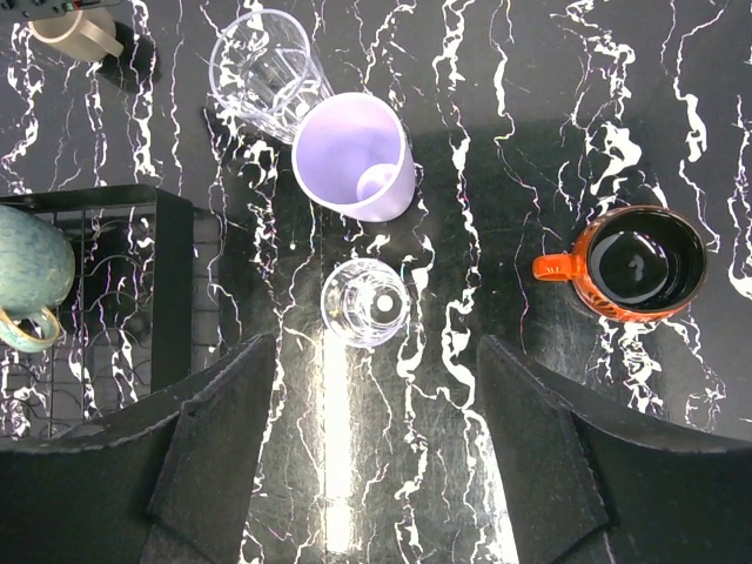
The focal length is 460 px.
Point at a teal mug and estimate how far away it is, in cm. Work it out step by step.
Position in the image: (29, 282)
Opposite edges: (37, 216), (37, 351)
Apparent size = 351 - 216 = 135 px
Actual size ≈ 12.5 cm
Distance from the camera = focal length · actual size / apparent size = 460 · 12.5 / 135 = 42.6 cm
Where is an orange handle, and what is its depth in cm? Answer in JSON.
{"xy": [556, 267], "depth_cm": 31.3}
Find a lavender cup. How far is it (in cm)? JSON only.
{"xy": [353, 153], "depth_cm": 37.2}
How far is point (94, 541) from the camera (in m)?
0.061
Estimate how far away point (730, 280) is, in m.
0.336
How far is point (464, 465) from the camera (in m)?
0.374
